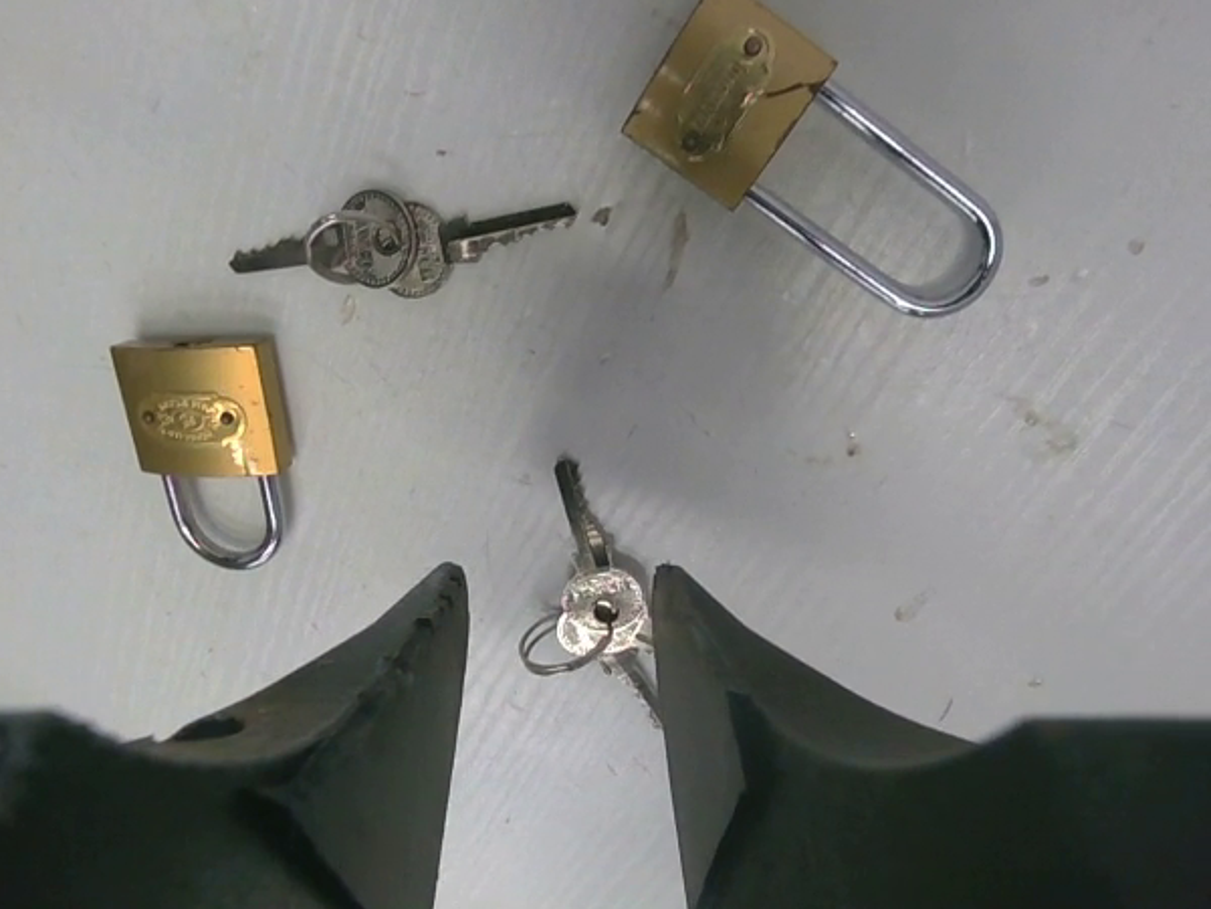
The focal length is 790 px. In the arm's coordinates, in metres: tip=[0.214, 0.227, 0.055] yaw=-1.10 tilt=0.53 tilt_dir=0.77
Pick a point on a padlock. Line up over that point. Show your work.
Padlock: pixel (204, 400)
Where the gripper would land: (588, 504)
Gap right in the image ≈ -0.085 m
Gap up in the image ≈ 0.024 m
Image right, in the arm's axes = (cos(yaw), sin(yaw)) = (cos(-1.10), sin(-1.10)) = (0.454, -0.891)
Image up, in the arm's axes = (-sin(yaw), cos(yaw)) = (0.891, 0.454)
Move = gap right × image right + gap up × image up = -0.085 × (0.454, -0.891) + 0.024 × (0.891, 0.454) = (-0.017, 0.087) m
New position = tip + move = (0.214, 0.227) + (-0.017, 0.087) = (0.197, 0.314) m
Distance to move = √((-0.017)² + 0.087²) = 0.089 m
Lined up before the move (within 0.02 m)? 0.089 ≥ 0.02, so no
